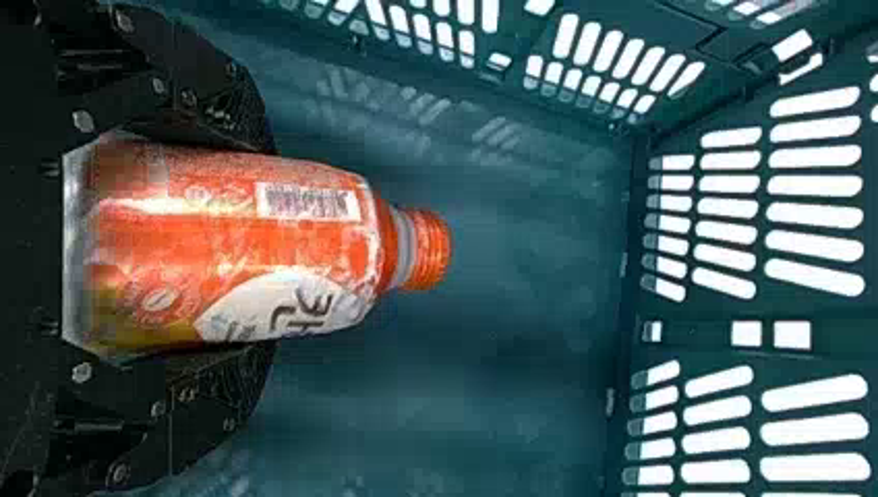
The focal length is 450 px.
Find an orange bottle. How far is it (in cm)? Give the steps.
Pixel: (247, 247)
Edges: (77, 242), (442, 276)
Apparent span = √((442 - 77)² + (276 - 242)²) = 367 px
Real span ≈ 12.9 cm
Depth = focal length · real span / apparent span = 450 · 12.9 / 367 = 15.8 cm
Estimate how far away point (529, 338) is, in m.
0.280
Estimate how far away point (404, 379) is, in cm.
25.7
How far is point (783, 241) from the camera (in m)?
0.205
